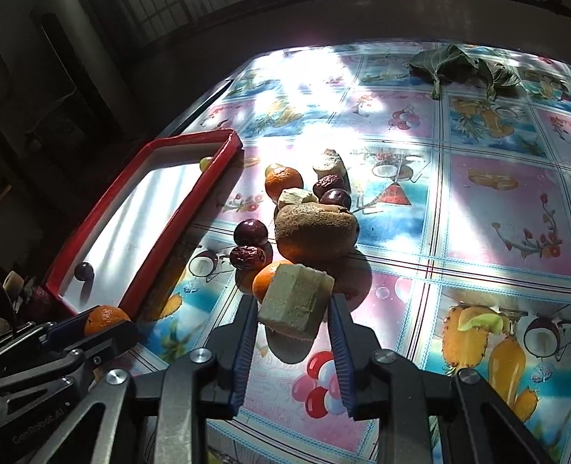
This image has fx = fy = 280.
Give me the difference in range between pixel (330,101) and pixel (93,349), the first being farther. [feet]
0.9 ft

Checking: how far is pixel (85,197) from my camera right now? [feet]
4.7 ft

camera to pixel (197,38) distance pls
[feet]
4.3 ft

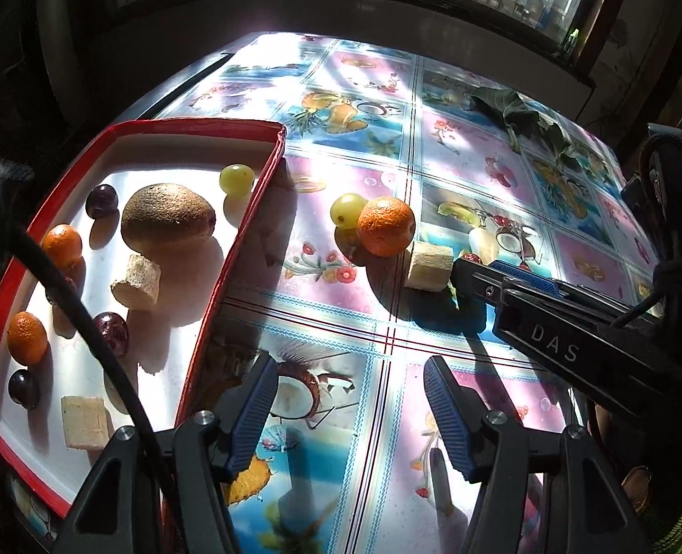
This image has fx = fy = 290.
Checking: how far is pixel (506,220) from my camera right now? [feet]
0.7 ft

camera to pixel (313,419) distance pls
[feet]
0.4 ft

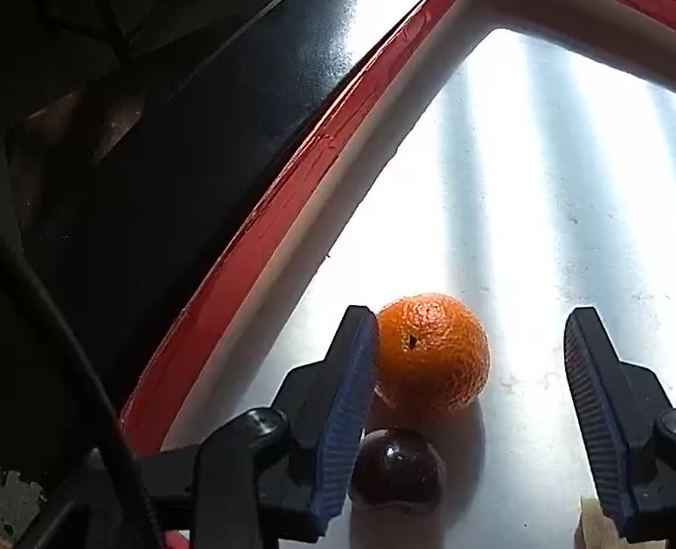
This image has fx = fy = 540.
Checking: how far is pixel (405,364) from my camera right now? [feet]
0.5 ft

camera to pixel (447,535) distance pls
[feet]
0.5 ft

